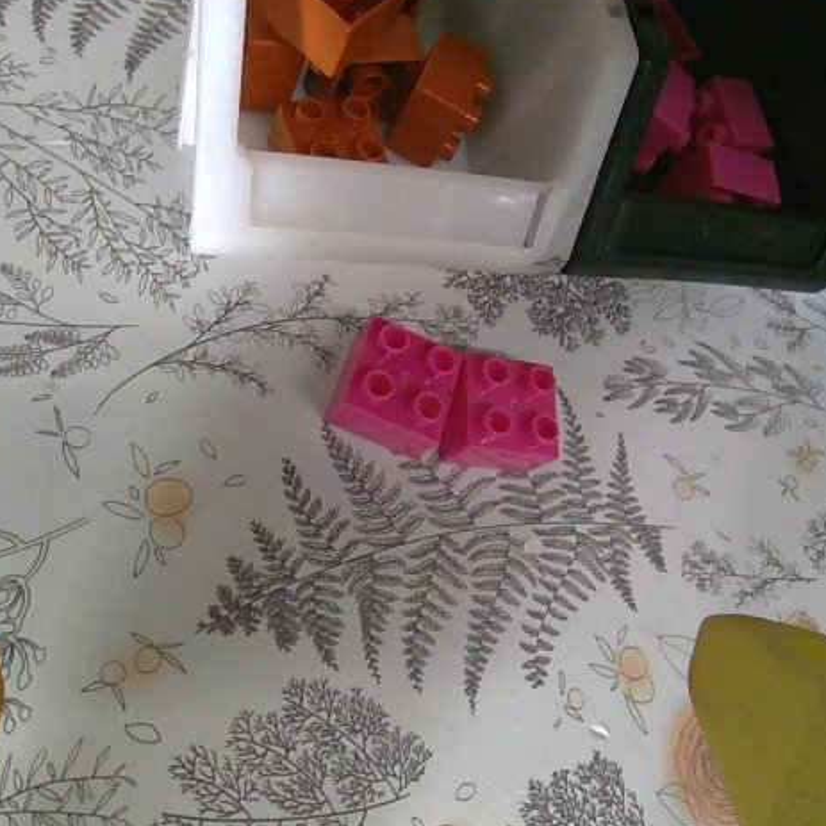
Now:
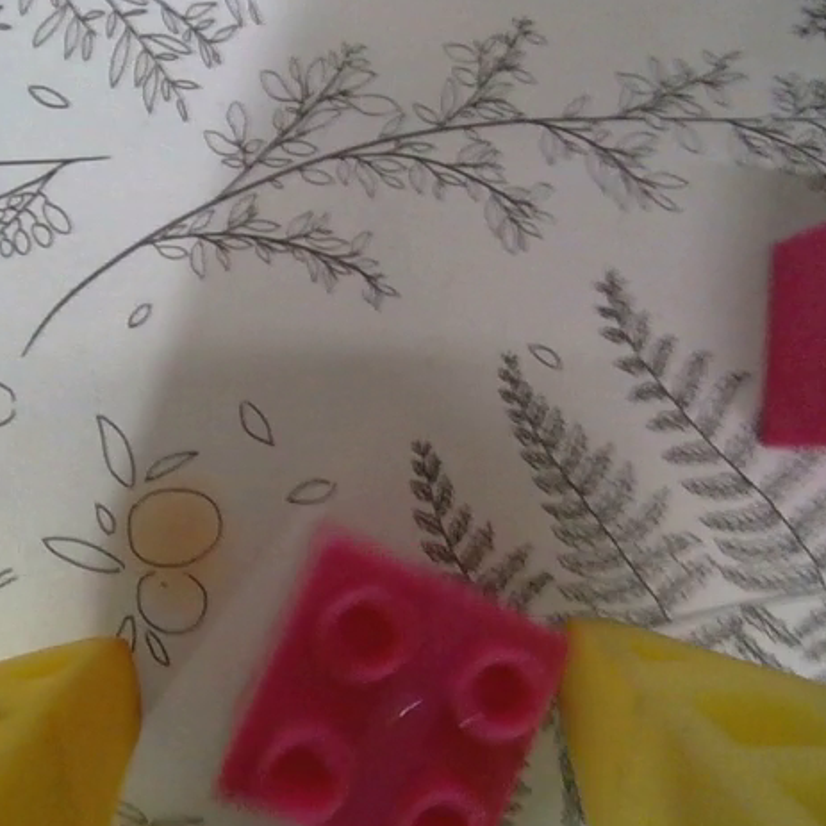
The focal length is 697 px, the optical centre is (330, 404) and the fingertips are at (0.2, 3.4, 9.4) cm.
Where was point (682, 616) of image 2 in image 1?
[411, 540]
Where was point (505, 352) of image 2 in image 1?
[323, 417]
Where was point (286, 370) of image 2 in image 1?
[221, 424]
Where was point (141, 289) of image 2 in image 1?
[152, 386]
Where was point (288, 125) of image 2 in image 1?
[221, 315]
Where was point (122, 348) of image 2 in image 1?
[143, 412]
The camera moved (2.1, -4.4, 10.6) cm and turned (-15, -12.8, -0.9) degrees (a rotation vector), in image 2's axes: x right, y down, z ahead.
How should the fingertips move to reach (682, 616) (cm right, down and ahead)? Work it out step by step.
In image 1: (411, 540)
Lens distortion: small
Corrected for the turn = (411, 540) rotated by (15, 12.8, 0.9) degrees = (573, 360)
Parallax in y = 360 - 616 = -256 px
Pixels from centre = 360 - 404 = -44 px
Depth = (focal length · move down - pixels from centre · move ahead) / parallax = (697 · (-4.4) - (-44) · 10.6) / (-256) = (-3066.8 - (-466.4)) / (-256) = -2600.4 / (-256) = 10.2 cm
Right of the camera = (x - centre x) · depth / focal length = (682 - 330) · 10.2 / 697 = 5.2 cm
Down from the camera = (y - centre y) · depth / focal length = (616 - 404) · 10.2 / 697 = 3.1 cm
From the fingertips = (right, down, depth) - fingertips = (5.2, 3.1, 10.2) - (0.2, 3.4, 9.4) = (5.0, -0.3, 0.8) cm
Between the fingers? no
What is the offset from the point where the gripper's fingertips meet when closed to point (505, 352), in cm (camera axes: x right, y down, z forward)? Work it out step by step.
In image 1: (323, 417)
Lens distortion: small
Corrected for the turn = (323, 417) rotated by (15, 12.8, 0.9) degrees = (485, 230)
Parallax in y = 230 - 352 = -122 px
Pixels from centre = 230 - 404 = -174 px
Depth = (focal length · move down - pixels from centre · move ahead) / parallax = (697 · (-4.4) - (-174) · 10.6) / (-122) = (-3066.8 - (-1844.4)) / (-122) = -1222.4 / (-122) = 10.0 cm
Right of the camera = (x - centre x) · depth / focal length = (505 - 330) · 10.0 / 697 = 2.5 cm
Down from the camera = (y - centre y) · depth / focal length = (352 - 404) · 10.0 / 697 = -0.7 cm
From the fingertips = (right, down, depth) - fingertips = (2.5, -0.7, 10.0) - (0.2, 3.4, 9.4) = (2.3, -4.1, 0.6) cm
Between the fingers? no
